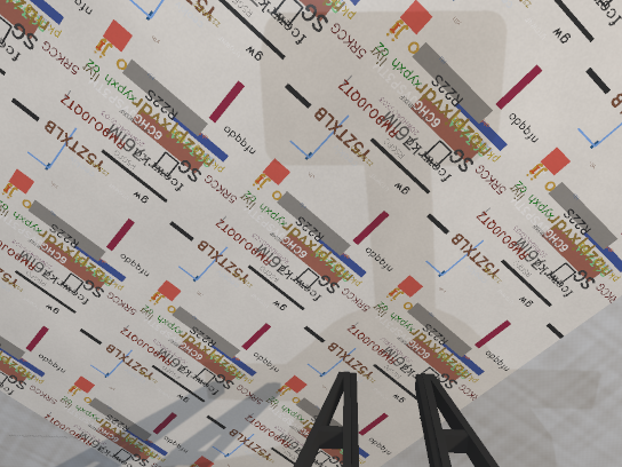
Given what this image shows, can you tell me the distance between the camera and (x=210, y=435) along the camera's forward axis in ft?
0.669

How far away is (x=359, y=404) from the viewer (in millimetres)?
192

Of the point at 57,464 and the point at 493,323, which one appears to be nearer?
the point at 493,323

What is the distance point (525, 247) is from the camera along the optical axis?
0.162 meters

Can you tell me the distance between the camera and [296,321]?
0.179 metres

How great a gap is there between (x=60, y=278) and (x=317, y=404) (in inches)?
4.04

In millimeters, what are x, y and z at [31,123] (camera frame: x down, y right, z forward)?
(-33, -84, 156)

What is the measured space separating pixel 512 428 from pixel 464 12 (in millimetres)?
147

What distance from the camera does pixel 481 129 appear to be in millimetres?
148

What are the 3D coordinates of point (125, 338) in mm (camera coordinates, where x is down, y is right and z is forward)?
(38, -67, 187)

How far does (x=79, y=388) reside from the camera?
198 mm

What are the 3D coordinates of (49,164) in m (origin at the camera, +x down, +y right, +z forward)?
(-0.021, -0.081, 0.161)

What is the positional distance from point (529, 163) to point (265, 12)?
0.086m

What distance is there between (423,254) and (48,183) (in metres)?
0.121

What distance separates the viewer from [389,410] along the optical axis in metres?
0.193

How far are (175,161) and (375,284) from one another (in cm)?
7.5

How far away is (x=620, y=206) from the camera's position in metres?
0.154

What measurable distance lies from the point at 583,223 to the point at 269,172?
97 mm

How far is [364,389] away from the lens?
0.621 ft
